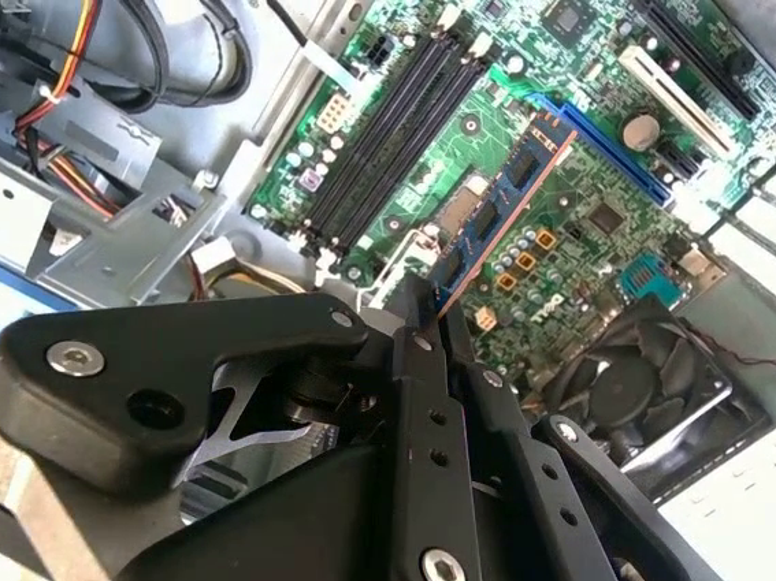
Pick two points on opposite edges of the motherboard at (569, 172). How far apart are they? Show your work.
Actual size ~ 25.2 cm
Edge pixels: (353, 38), (720, 266)
Size in the image = sqrt((720 - 353)**2 + (266 - 38)**2) = 432 px
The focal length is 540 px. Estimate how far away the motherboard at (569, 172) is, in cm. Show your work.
Depth = focal length * actual size / size in the image = 540 * 25.2 / 432 = 31.5 cm
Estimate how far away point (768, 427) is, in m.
0.232
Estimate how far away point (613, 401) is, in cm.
29.2
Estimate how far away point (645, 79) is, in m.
0.287
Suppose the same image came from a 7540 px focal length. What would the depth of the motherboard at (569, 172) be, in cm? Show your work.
Depth = focal length * actual size / size in the image = 7540 * 25.2 / 432 = 439.8 cm
